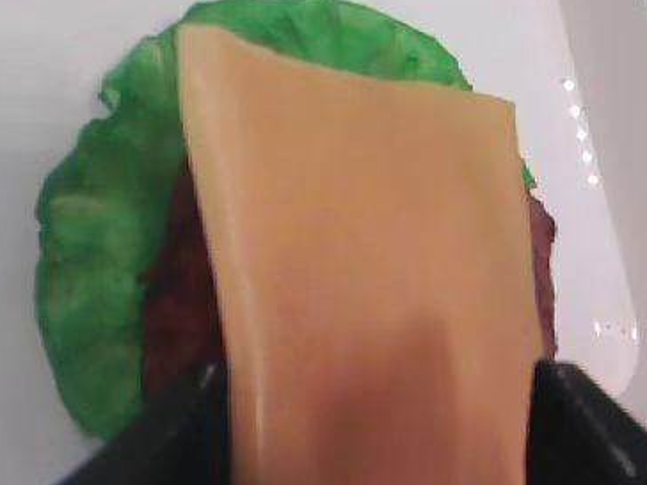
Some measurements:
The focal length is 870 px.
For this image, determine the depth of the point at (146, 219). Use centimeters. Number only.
16.2
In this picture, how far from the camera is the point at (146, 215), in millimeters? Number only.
162
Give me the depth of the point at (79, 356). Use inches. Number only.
6.3
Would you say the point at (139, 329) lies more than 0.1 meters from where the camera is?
Yes.
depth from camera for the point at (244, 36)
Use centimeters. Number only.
17.2
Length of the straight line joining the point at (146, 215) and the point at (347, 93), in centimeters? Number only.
4.8
